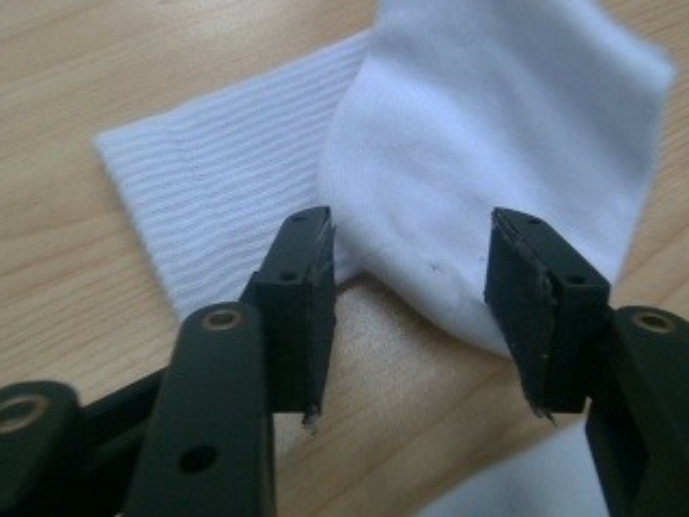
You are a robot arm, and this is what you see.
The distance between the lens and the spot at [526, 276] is 3 in.
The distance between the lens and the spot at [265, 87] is 6 in.
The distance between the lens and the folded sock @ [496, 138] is 5 in.
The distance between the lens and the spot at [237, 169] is 5 in.
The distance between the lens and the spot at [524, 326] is 3 in.
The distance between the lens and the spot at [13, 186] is 5 in.
